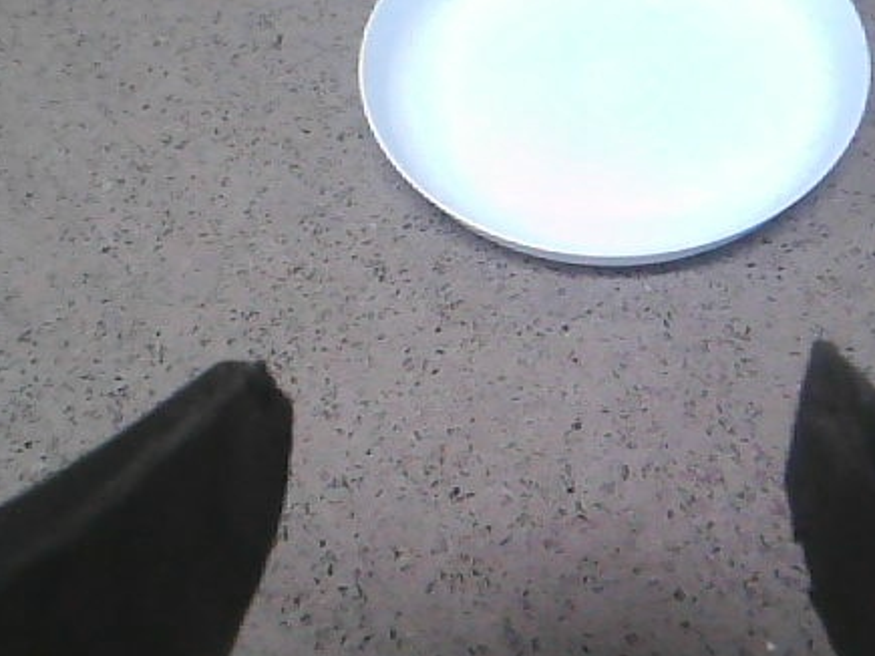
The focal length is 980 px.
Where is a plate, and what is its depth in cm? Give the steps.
Pixel: (612, 73)
Endpoints: (361, 76), (867, 76)
Size in pixels = 867 − 361 = 506 px
True size ≈ 18.1 cm
Depth = focal length × true size / size in pixels = 980 × 18.1 / 506 = 35.1 cm
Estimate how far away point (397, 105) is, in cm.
36.4
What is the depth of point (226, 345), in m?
0.318
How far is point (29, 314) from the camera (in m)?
0.328
